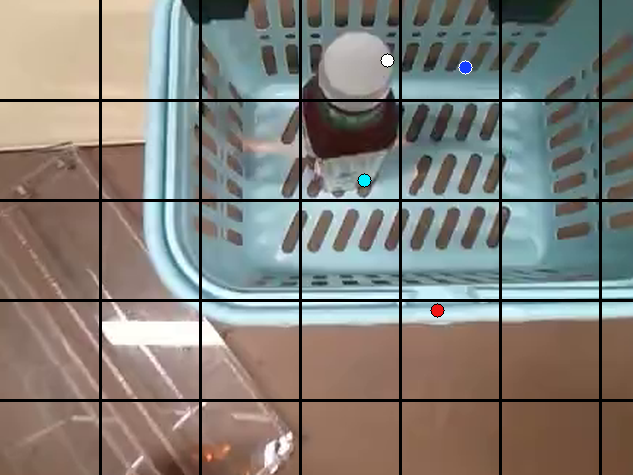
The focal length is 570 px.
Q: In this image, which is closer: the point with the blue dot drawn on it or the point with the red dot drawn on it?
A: the point with the red dot drawn on it
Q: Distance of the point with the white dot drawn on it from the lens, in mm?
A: 291 mm
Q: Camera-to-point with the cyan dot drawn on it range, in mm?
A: 465 mm
